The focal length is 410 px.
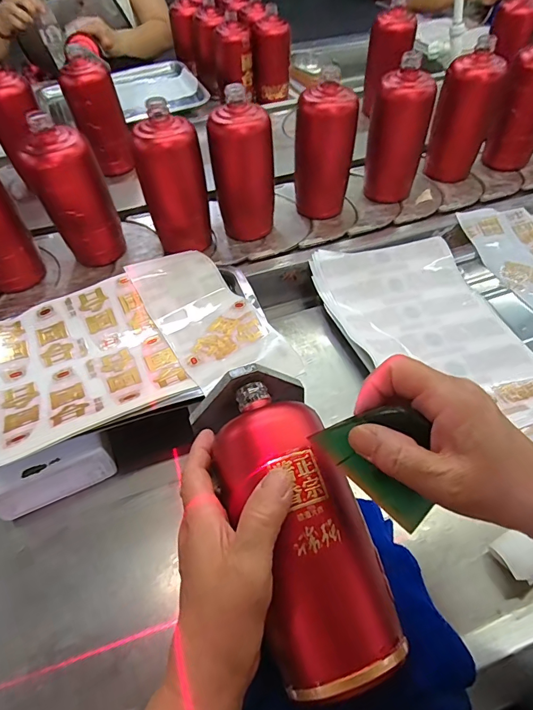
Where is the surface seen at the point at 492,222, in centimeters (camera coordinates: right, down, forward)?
(33.4, -19.6, 60.7)

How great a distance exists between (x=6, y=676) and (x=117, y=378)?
24.4cm

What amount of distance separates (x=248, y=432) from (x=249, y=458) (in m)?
0.02

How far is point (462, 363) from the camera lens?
462 millimetres

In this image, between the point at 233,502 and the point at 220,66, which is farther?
the point at 220,66

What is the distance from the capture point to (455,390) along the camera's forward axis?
21.8cm

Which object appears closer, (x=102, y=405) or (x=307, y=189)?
(x=102, y=405)

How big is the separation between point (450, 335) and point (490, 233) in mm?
217

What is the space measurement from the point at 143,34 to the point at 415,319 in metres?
1.15

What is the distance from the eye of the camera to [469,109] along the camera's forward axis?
62.2 cm

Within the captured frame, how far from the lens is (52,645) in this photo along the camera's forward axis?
0.31 meters

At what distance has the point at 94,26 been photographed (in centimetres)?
99.2

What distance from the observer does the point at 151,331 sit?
1.515 ft

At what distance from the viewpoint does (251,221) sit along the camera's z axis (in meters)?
0.59

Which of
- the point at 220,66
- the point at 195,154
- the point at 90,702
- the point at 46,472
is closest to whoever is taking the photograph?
the point at 90,702

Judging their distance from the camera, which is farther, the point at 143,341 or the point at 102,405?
the point at 143,341

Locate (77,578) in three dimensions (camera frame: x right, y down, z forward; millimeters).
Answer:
(-158, 187, 345)

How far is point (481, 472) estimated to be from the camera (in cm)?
20.3

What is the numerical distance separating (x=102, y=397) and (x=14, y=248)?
10.67 inches

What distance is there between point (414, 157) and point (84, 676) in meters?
0.72

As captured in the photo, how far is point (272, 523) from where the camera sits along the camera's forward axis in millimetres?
225

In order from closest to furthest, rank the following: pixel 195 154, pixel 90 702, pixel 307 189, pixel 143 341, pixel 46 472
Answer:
pixel 90 702
pixel 46 472
pixel 143 341
pixel 195 154
pixel 307 189

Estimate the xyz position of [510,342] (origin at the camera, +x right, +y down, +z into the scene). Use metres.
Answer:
(0.285, -0.015, 0.479)
